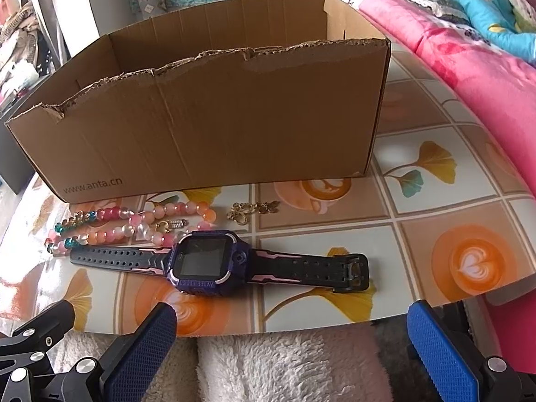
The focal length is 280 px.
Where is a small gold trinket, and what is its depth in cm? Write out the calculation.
Location: (250, 209)
Edge pixels: (226, 214), (277, 211)
Apparent span = √((277 − 226)² + (214 − 211)²) = 51 px
Physical span ≈ 3.5 cm
Distance = focal length × physical span / apparent span = 280 × 3.5 / 51 = 19.2 cm
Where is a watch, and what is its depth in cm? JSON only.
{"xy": [211, 264], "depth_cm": 15.3}
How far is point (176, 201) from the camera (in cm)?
19.7
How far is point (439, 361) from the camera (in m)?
0.078
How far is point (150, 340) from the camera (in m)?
0.086
